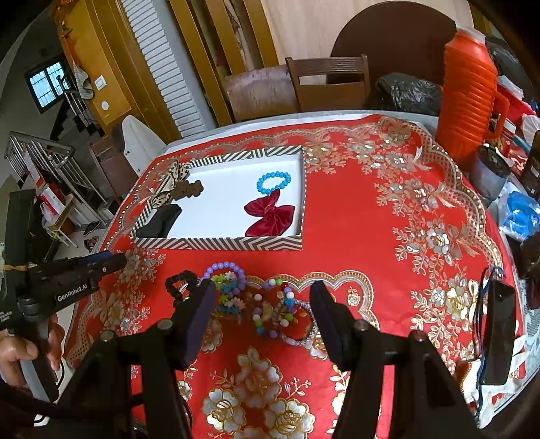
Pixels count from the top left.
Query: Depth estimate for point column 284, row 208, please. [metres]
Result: 0.302 metres.
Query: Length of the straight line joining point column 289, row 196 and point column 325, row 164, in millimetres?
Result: 119 millimetres.
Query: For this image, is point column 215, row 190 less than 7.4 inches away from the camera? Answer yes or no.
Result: No.
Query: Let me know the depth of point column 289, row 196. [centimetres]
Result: 35.7 centimetres.
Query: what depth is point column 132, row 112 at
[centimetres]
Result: 92.1 centimetres.
